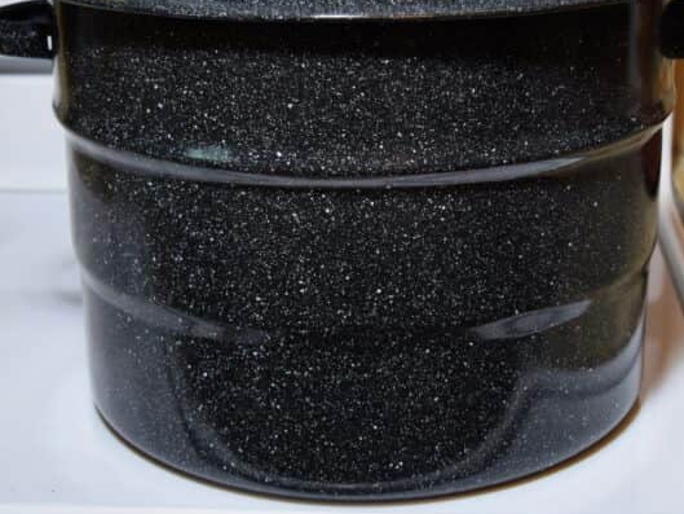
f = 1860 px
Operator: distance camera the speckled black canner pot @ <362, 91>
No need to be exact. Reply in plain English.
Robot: Along the camera's viewing axis, the speckled black canner pot @ <362, 91> is 100 cm out.
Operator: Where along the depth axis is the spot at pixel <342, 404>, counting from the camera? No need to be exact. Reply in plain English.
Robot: The depth of the spot at pixel <342, 404> is 106 cm.
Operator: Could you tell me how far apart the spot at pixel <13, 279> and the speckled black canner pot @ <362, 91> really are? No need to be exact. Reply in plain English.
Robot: The direct distance between the spot at pixel <13, 279> and the speckled black canner pot @ <362, 91> works out to 47 cm.
